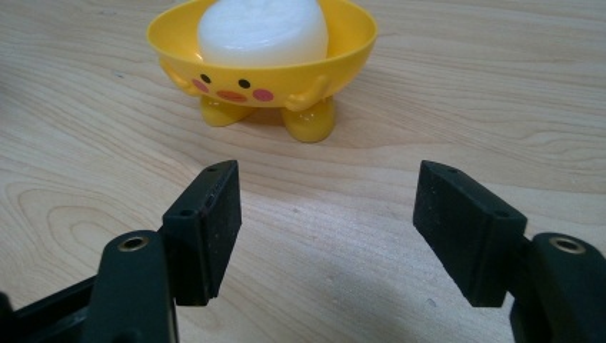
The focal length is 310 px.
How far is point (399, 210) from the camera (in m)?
0.149
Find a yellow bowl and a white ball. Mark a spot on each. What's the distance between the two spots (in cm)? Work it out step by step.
Yellow bowl: pixel (295, 89), depth: about 14.3 cm
White ball: pixel (255, 32), depth: about 14.1 cm
Offset in the image plane: about 3.1 cm
Depth offset = 14.3 - 14.1 = 0.2 cm
Distance = sqrt(offset in the image plane^2 + depth offset^2) = sqrt(3.1^2 + 0.2^2) = 3.1 cm
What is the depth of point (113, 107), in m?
0.225
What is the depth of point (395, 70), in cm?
21.0
